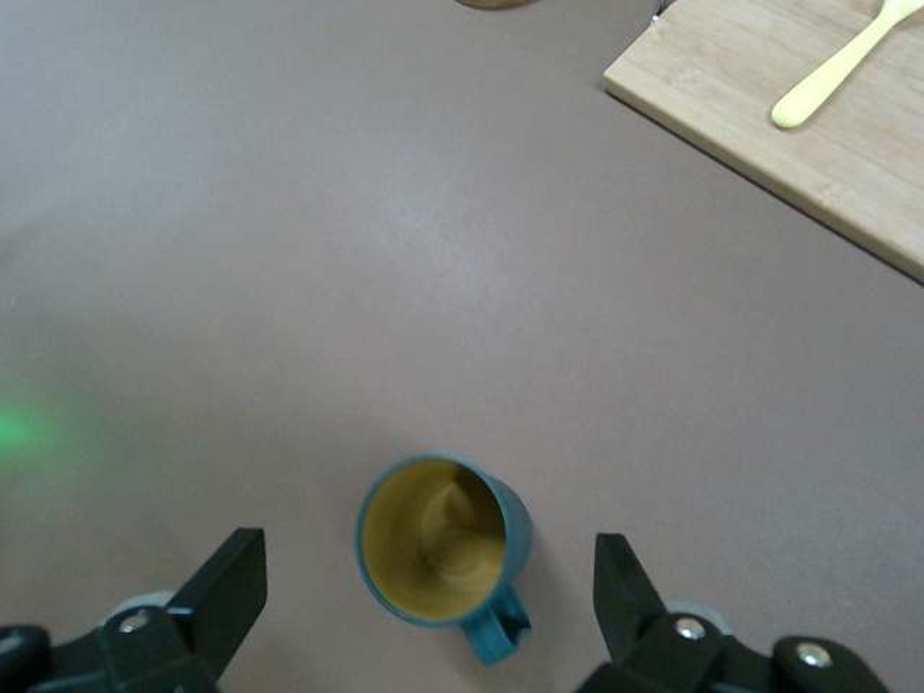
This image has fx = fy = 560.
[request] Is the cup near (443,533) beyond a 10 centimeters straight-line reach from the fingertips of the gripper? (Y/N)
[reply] Y
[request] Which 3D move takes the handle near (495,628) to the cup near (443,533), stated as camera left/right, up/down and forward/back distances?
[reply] left by 2.9 centimeters, then up by 1.4 centimeters, then forward by 10.1 centimeters
